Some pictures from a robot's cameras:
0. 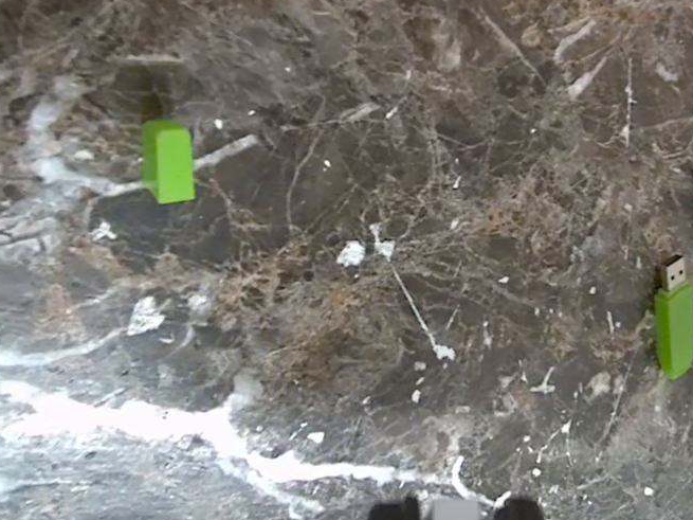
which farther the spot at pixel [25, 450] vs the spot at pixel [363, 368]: the spot at pixel [363, 368]
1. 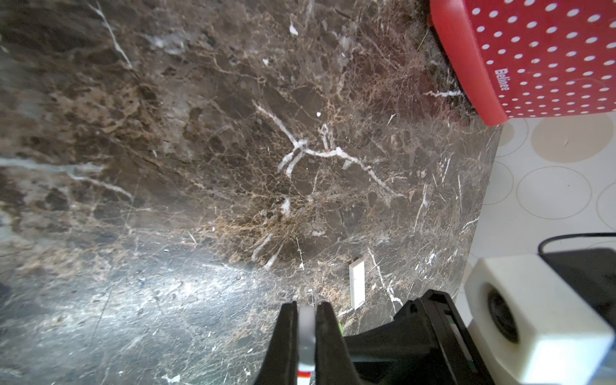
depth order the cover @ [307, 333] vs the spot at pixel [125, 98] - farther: the spot at pixel [125, 98]
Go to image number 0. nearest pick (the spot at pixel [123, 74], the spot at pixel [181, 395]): the spot at pixel [123, 74]
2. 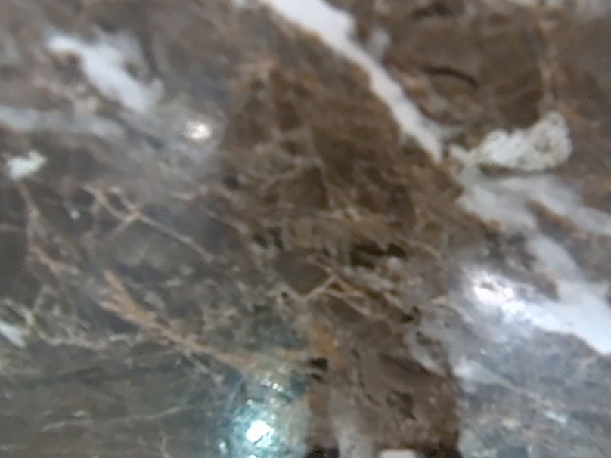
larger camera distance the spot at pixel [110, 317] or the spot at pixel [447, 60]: the spot at pixel [110, 317]
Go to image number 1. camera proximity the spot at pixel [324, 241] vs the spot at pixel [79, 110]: the spot at pixel [79, 110]
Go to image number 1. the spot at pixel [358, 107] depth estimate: 0.205 m
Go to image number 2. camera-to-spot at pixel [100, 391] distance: 0.094 m
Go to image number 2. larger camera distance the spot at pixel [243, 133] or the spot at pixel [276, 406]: the spot at pixel [276, 406]
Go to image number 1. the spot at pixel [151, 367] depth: 0.142 m
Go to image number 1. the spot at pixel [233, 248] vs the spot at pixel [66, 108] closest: the spot at pixel [66, 108]
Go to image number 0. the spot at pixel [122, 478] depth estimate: 0.219 m
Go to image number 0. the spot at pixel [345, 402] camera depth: 0.248 m
